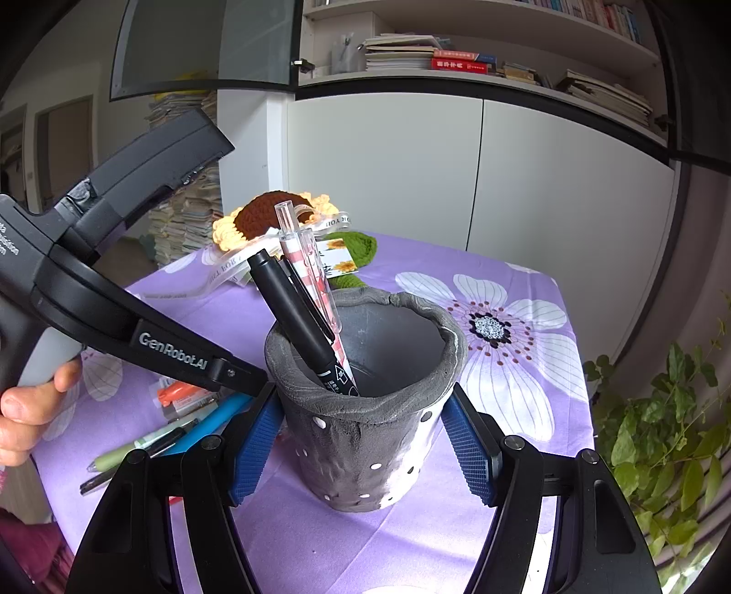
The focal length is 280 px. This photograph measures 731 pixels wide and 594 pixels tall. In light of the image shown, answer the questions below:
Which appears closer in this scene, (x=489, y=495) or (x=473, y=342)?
(x=489, y=495)

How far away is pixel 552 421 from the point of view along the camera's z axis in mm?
168

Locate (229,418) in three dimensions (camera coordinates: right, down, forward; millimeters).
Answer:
(-86, 68, 158)

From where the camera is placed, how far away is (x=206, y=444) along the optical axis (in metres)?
0.07

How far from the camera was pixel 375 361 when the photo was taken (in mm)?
135

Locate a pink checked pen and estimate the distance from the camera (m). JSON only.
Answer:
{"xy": [311, 265], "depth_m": 0.097}

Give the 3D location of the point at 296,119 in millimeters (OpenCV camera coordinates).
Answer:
(-184, -529, 628)

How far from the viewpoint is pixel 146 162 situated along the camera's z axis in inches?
2.56

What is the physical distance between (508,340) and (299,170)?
0.70m

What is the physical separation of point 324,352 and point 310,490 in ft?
0.31

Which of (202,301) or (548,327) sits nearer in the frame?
(548,327)

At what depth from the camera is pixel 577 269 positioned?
527 millimetres

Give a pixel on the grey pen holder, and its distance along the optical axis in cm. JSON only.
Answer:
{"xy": [366, 411], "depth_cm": 7.1}

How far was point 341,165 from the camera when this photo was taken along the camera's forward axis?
0.66 metres

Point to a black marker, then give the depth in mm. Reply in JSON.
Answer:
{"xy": [297, 315], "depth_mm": 90}

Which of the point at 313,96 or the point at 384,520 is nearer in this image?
the point at 384,520

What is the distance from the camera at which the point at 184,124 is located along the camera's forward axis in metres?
0.07

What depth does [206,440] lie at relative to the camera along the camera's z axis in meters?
0.07

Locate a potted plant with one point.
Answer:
(663,439)
